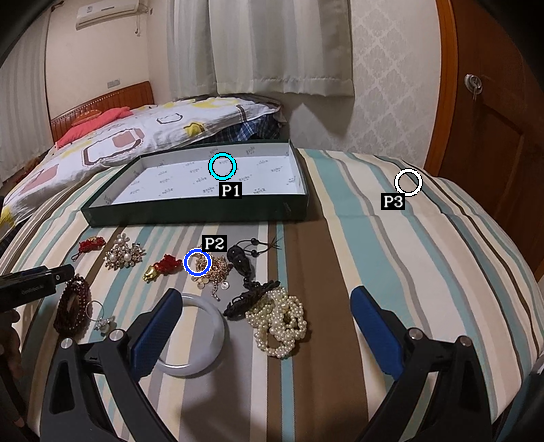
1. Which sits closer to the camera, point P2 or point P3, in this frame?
Point P2 is nearer the lens.
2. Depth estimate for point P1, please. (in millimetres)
369 millimetres from the camera.
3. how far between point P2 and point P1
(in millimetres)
I'd say 230 millimetres.
